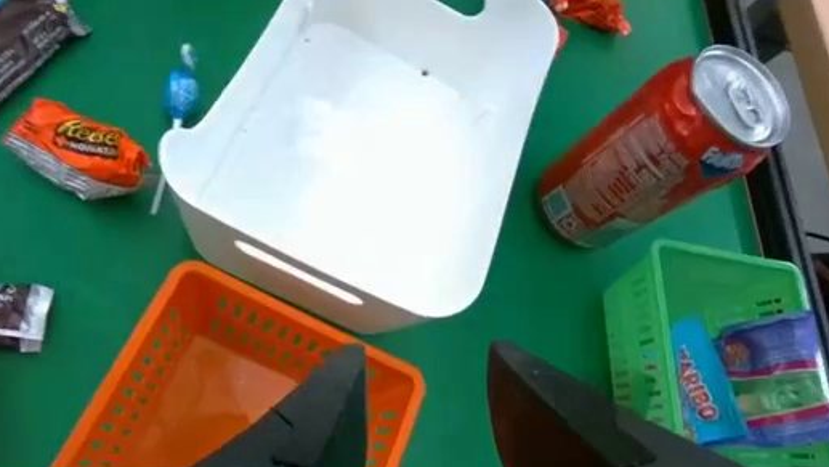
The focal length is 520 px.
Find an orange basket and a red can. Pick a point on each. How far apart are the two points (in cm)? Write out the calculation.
Orange basket: at (223, 349), depth ≈ 25.2 cm
Red can: at (690, 134), depth ≈ 23.6 cm
Offset across the image ≈ 23.8 cm
Depth offset = 25.2 - 23.6 = 1.6 cm
Straight-line distance = √(offset across the image² + depth offset²) = √(23.8² + 1.6²) = 23.9 cm
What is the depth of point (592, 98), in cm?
38.8
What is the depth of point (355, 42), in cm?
33.0
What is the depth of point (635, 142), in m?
0.258
